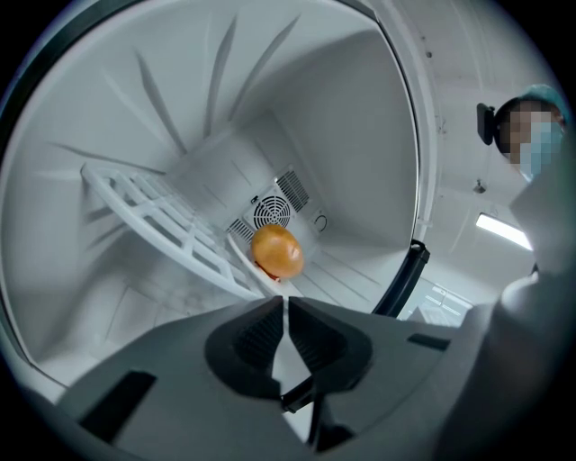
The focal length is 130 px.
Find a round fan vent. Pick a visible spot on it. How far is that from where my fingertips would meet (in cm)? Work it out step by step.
Where the fingertips would meet: at (296, 292), depth: about 11.0 cm
Round fan vent: at (273, 210), depth: about 26.1 cm
Forward = object depth - fingertip depth = 26.1 - 11.0 = 15.1 cm
Right of the fingertips: about -3.6 cm
Down from the fingertips: about -9.3 cm
Total distance = sqrt(forward^2 + right^2 + down^2) = sqrt(15.1^2 + (-3.6)^2 + (-9.3)^2) = 18.1 cm
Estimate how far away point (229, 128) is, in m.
0.174
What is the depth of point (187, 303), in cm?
21.1
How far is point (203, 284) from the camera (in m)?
0.233
